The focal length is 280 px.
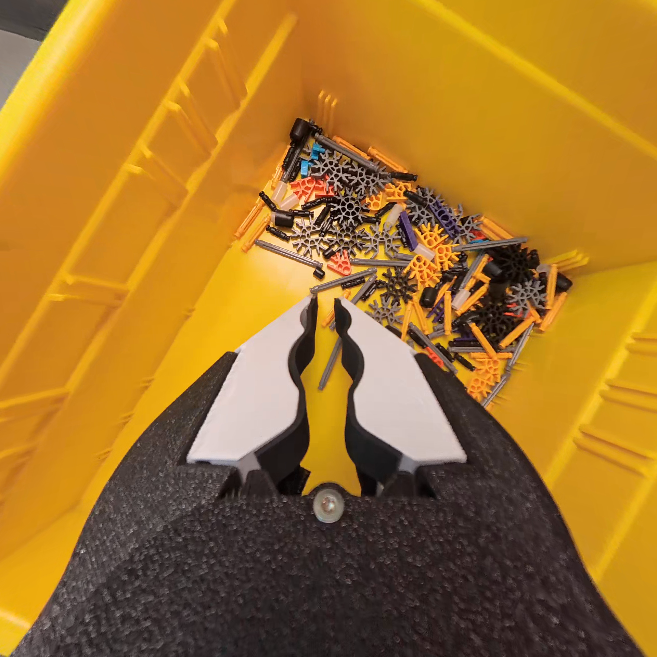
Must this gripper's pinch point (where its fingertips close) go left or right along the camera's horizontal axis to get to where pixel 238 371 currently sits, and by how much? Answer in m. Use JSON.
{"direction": "left", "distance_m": 0.029}

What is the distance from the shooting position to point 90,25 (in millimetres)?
62

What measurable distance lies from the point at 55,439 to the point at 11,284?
7.8 cm

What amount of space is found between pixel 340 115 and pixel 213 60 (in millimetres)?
74

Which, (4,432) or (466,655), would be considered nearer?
(466,655)

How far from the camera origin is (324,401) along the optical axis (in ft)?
0.53

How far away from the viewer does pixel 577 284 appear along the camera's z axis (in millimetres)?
157

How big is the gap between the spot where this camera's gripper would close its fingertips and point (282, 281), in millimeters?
32

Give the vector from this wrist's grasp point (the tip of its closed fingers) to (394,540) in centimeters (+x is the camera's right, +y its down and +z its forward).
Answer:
(1.1, 5.1, -10.5)

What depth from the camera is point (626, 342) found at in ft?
0.40

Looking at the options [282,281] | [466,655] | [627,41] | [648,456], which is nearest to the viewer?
[466,655]

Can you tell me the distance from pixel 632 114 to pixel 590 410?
0.11m

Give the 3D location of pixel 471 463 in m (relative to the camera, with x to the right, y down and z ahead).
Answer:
(0.033, 0.031, 0.063)

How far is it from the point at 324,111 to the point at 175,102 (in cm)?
8.6

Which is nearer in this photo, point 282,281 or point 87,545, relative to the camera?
point 87,545

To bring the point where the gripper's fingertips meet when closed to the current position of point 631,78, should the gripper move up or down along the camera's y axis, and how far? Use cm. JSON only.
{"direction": "up", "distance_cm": 5.9}

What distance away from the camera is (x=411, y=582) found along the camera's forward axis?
0.04m

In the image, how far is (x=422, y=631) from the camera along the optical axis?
38mm

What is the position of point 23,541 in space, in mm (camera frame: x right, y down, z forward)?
(-145, 102, 131)

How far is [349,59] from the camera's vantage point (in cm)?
11.8

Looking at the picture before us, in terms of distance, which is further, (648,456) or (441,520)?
(648,456)

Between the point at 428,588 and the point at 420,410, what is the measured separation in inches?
1.53

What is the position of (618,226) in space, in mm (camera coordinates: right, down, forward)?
(128, -45, 121)

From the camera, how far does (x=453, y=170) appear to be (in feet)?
0.46

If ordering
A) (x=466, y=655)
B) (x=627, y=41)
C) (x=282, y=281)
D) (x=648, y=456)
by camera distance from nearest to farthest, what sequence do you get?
(x=466, y=655) < (x=627, y=41) < (x=648, y=456) < (x=282, y=281)

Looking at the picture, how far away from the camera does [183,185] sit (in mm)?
108
